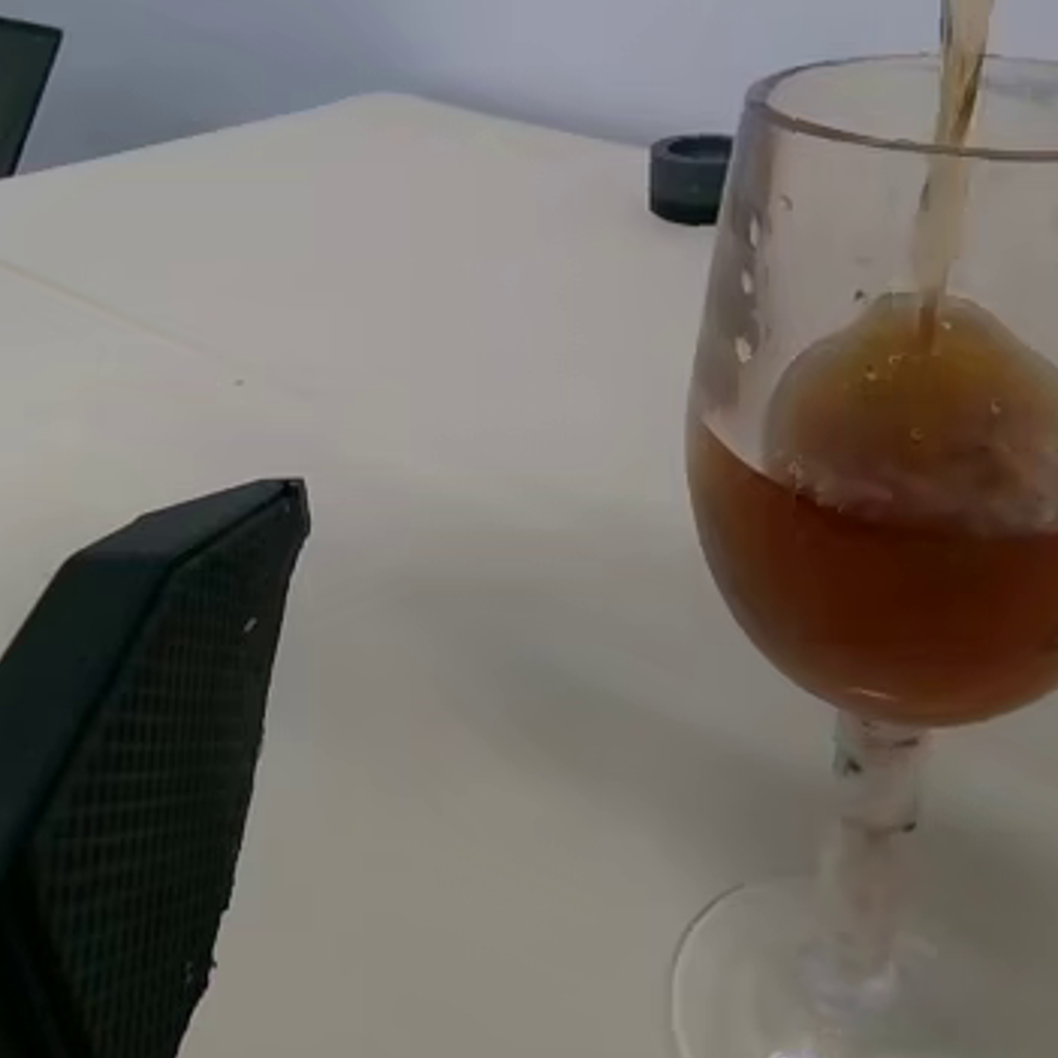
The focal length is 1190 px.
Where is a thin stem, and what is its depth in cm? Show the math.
Location: (860, 878)
Endpoints: (822, 863), (905, 874)
Size in pixels = sqrt((905 - 822)^2 + (874 - 863)^2) = 84 px
Actual size: about 1.8 cm
Depth = focal length * actual size / size in pixels = 1190 * 1.8 / 84 = 25.5 cm
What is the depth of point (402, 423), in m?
0.447
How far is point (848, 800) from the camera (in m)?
0.233
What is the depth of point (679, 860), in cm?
26.0
